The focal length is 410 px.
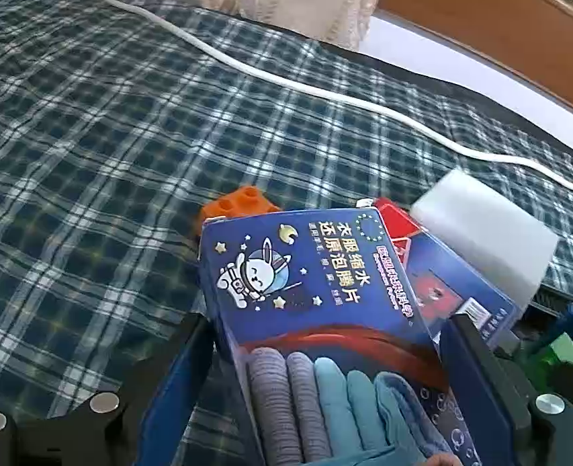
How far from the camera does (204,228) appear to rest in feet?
0.378

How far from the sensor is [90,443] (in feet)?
0.211

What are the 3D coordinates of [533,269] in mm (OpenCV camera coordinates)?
(133, 21, 195)

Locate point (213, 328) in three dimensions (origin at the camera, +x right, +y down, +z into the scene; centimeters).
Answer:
(-2.1, 2.7, 11.3)

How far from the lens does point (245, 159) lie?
248mm

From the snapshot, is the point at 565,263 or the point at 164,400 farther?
the point at 565,263

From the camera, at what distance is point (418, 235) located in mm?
189

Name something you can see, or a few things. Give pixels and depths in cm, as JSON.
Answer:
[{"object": "tall blue box", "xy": [324, 368], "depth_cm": 10.3}]

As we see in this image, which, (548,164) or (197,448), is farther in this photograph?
(548,164)

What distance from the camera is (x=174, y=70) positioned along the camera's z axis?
295mm

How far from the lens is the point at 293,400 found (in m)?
0.098

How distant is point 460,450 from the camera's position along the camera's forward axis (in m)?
0.097

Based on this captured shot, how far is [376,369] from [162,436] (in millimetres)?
58

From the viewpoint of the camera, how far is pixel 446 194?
0.228 m

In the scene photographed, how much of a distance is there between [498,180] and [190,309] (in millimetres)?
267

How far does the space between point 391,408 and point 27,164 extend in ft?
0.694

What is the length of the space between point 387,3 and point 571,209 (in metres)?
0.292

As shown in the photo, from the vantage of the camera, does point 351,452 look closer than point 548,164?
Yes
